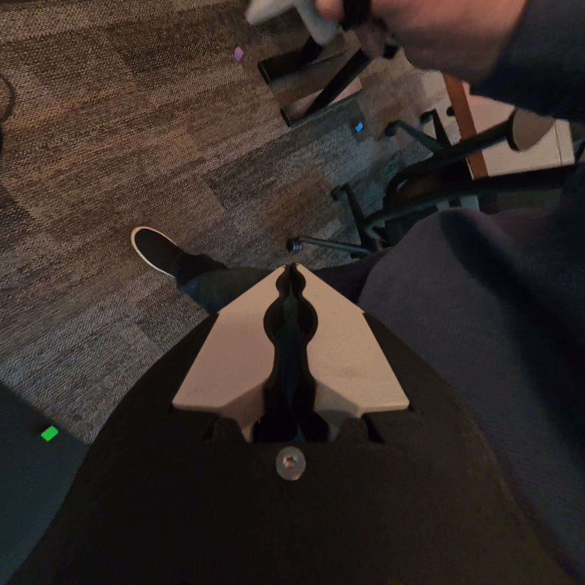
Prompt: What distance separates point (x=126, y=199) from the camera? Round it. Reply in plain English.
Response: Point (x=126, y=199) is at a depth of 32 inches.

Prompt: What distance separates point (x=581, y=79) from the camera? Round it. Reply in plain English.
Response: Point (x=581, y=79) is at a depth of 8 inches.

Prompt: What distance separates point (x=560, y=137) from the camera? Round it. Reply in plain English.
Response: Point (x=560, y=137) is at a depth of 36 inches.

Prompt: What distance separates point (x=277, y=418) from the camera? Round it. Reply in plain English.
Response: Point (x=277, y=418) is at a depth of 7 inches.

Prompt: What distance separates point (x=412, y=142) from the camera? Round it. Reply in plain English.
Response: Point (x=412, y=142) is at a depth of 62 inches.

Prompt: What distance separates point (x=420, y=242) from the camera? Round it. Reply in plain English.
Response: Point (x=420, y=242) is at a depth of 9 inches.

